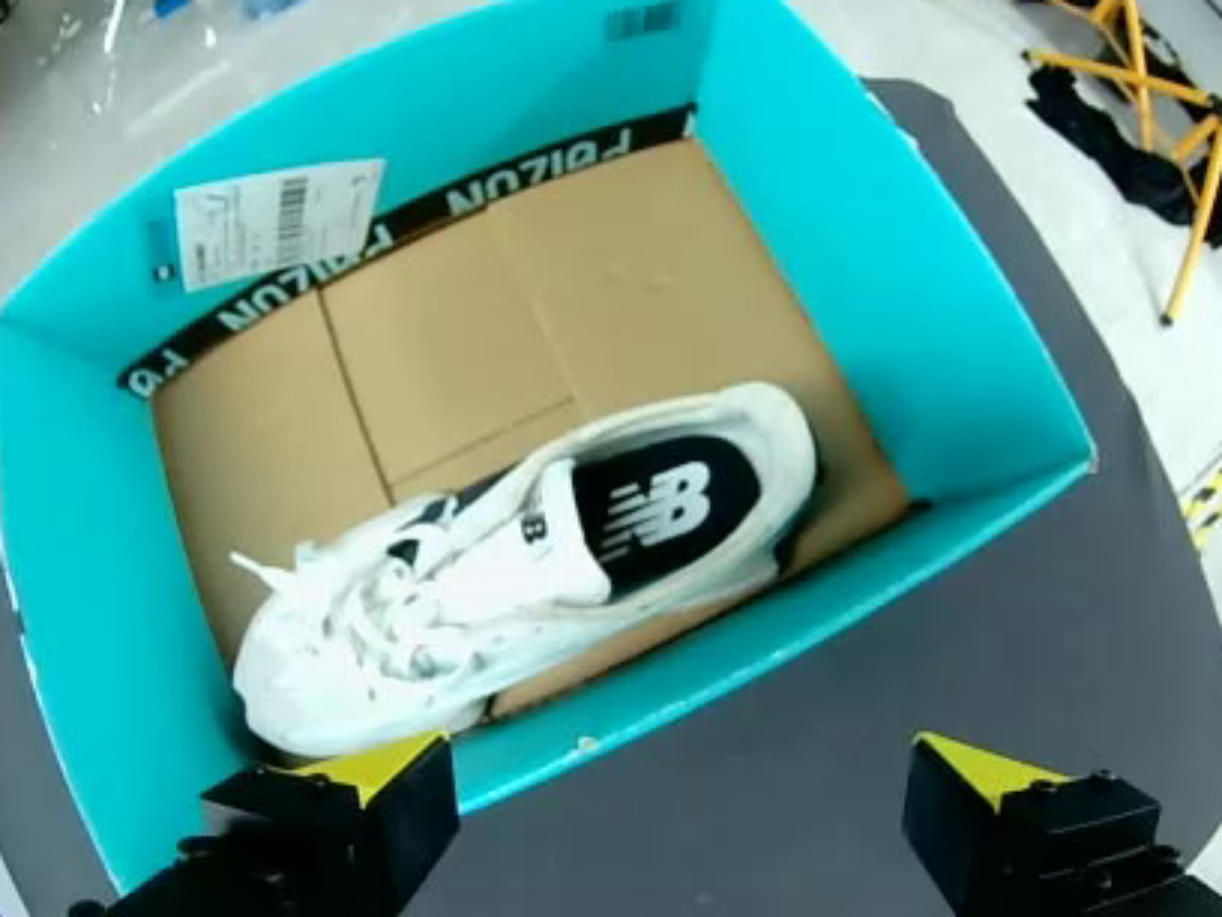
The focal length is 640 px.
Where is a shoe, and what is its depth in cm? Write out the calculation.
Location: (390, 636)
Edges: (491, 476), (560, 661)
Size in pixels = sqrt((560 - 491)^2 + (661 - 476)^2) = 197 px
True size: about 7.4 cm
Depth = focal length * true size / size in pixels = 640 * 7.4 / 197 = 24.0 cm
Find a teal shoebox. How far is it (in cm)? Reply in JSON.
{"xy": [684, 52], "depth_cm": 27.3}
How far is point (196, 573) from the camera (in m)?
0.29
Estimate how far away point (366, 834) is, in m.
0.07
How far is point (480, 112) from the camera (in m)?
0.26
